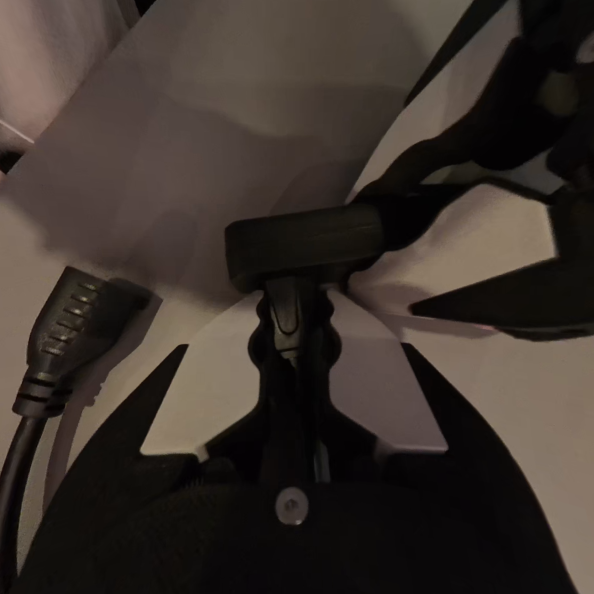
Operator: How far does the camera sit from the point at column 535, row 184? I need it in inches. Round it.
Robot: 6 inches.
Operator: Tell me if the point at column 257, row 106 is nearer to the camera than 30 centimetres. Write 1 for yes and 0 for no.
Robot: 1
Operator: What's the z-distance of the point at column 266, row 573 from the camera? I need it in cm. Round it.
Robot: 4 centimetres.
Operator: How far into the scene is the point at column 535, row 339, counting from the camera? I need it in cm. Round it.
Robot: 8 centimetres.
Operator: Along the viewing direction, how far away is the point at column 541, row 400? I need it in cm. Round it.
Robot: 14 centimetres.
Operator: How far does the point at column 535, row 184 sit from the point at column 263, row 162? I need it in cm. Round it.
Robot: 16 centimetres.
